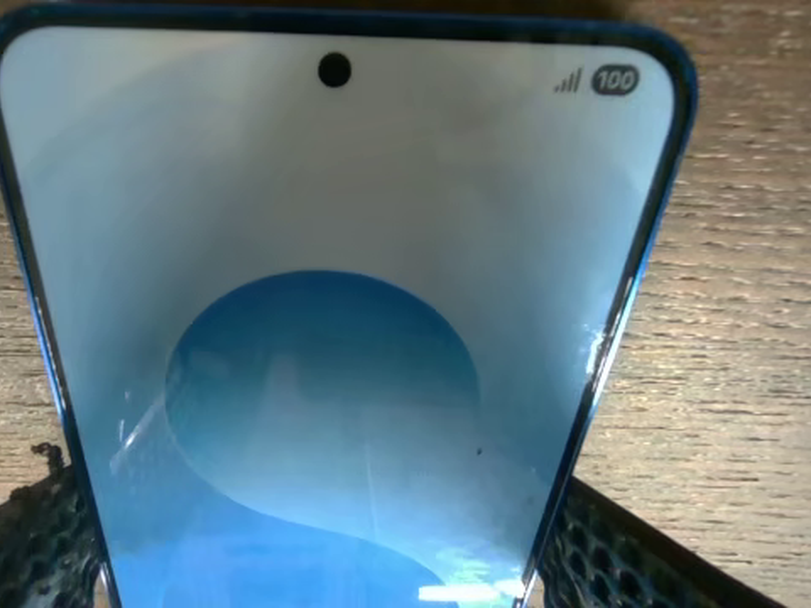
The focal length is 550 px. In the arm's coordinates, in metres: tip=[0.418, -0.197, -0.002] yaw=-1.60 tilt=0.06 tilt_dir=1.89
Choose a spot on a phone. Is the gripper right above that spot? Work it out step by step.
Phone: pixel (337, 196)
Spot straight below the gripper: (322, 498)
Error right in the picture ≈ 0.002 m
Error up in the picture ≈ 0.055 m
Picture right, in the arm's axes = (cos(yaw), sin(yaw)) = (cos(-1.60), sin(-1.60)) = (-0.029, -1.000)
Picture up, in the arm's axes = (-sin(yaw), cos(yaw)) = (1.000, -0.029)
Move = error right × picture right + error up × picture up = 0.002 × (-0.029, -1.000) + 0.055 × (1.000, -0.029) = (0.055, -0.004) m
New position = tip + move = (0.418, -0.197) + (0.055, -0.004) = (0.473, -0.201) m
Distance to move = √(0.055² + (-0.004)²) = 0.055 m
Lined up (within 0.02 m)? 0.055 ≥ 0.02, so no
